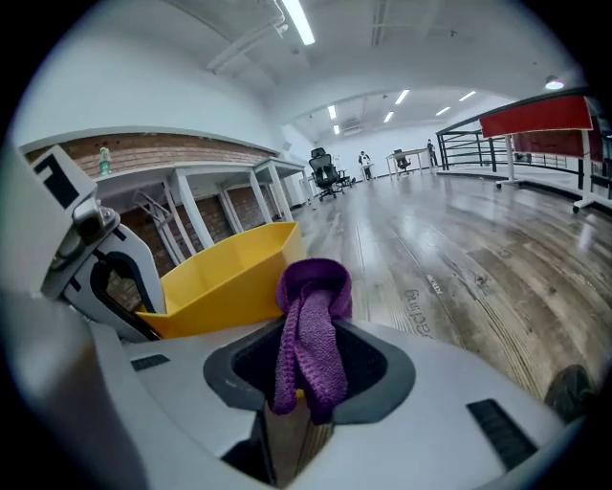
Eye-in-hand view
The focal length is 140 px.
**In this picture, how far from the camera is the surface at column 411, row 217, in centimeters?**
Somewhere near 82.5 cm.

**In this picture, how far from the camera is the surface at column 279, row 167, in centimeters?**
Somewhere near 145.9 cm.

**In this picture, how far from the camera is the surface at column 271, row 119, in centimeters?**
Somewhere near 275.0 cm.

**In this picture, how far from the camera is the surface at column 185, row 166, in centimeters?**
Somewhere near 64.2 cm.

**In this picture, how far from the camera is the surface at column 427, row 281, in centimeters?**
Somewhere near 35.8 cm.

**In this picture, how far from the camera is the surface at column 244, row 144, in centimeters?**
Somewhere near 198.5 cm.

